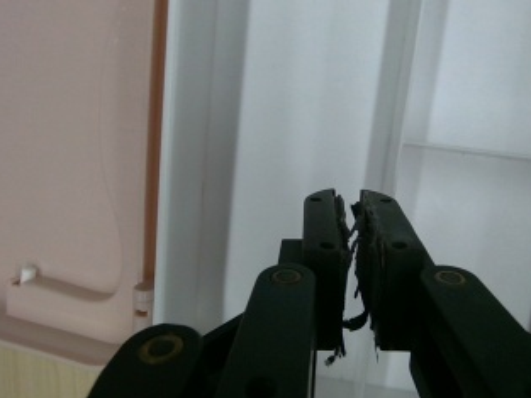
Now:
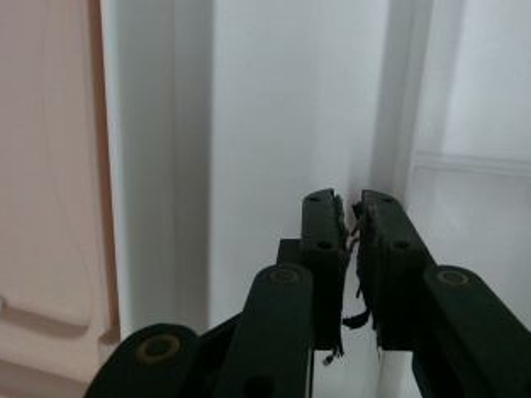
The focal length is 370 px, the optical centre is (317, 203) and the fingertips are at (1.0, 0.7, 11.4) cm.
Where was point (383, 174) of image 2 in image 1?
[378, 162]
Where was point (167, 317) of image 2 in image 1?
[188, 290]
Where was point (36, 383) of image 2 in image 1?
[64, 341]
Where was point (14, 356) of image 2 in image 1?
[44, 318]
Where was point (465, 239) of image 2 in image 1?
[446, 215]
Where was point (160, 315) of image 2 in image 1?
[184, 287]
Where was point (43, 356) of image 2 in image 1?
[71, 318]
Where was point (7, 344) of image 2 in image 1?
[39, 307]
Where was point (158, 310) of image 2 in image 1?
[183, 282]
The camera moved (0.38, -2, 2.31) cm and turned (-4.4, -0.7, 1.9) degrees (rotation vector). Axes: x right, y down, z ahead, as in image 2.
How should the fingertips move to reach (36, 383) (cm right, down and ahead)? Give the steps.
In image 1: (64, 341)
Lens distortion: small
With the camera's turn undone = (64, 341) rotated by (4.4, 0.7, -1.9) degrees = (81, 316)
Disparity in y = 316 - 383 = -67 px
Pixels from centre = 316 - 203 = 113 px
Depth = (focal length * move down - pixels from centre * move ahead) / disparity = (370 * (-2) - 113 * 2.31) / (-67) = (-740 - 261.03) / (-67) = -1001.03 / (-67) = 14.9 cm
Right of the camera ~ -11.5 cm
Down from the camera ~ 7.4 cm
From the fingertips = (right, down, depth) - fingertips = (-11.5, 7.4, 14.9) - (1.0, 0.7, 11.4) = (-12.5, 6.7, 3.5) cm
Between the fingers? no
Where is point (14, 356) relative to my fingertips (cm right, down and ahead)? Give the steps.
In image 1: (44, 318)
Lens distortion: small
With the camera's turn undone = (44, 318) rotated by (4.4, 0.7, -1.9) degrees = (60, 295)
Disparity in y = 295 - 356 = -61 px
Pixels from centre = 295 - 203 = 92 px
Depth = (focal length * move down - pixels from centre * move ahead) / disparity = (370 * (-2) - 92 * 2.31) / (-61) = (-740 - 212.52) / (-61) = -952.52 / (-61) = 15.6 cm
Right of the camera = (x - centre x) * depth / focal length = (14 - 317) * 15.6 / 370 = -12.8 cm
Down from the camera = (y - centre y) * depth / focal length = (356 - 203) * 15.6 / 370 = 6.5 cm
From the fingertips = (right, down, depth) - fingertips = (-12.8, 6.5, 15.6) - (1.0, 0.7, 11.4) = (-13.8, 5.8, 4.2) cm
Between the fingers? no
